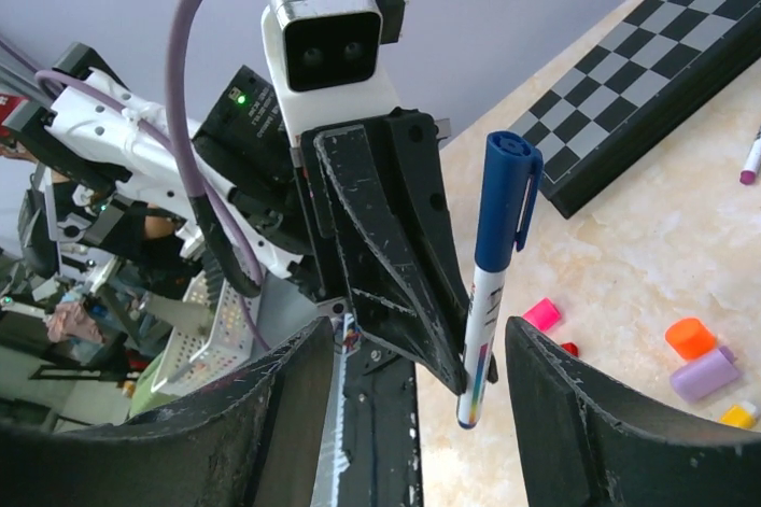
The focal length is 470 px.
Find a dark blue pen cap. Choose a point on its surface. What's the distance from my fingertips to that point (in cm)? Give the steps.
Where the fingertips would meet: pixel (420, 325), depth ≈ 14.9 cm
Dark blue pen cap: pixel (513, 162), depth ≈ 12.0 cm
Forward = object depth - fingertip depth = 12.0 - 14.9 = -2.9 cm
Right of the fingertips ≈ 2.5 cm
Down from the fingertips ≈ -4.6 cm
Total distance = √(forward² + right² + down²) = √((-2.9)² + 2.5² + (-4.6)²) = 6.0 cm
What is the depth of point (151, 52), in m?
0.673
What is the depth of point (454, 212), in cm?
64.4
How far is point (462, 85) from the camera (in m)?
0.746
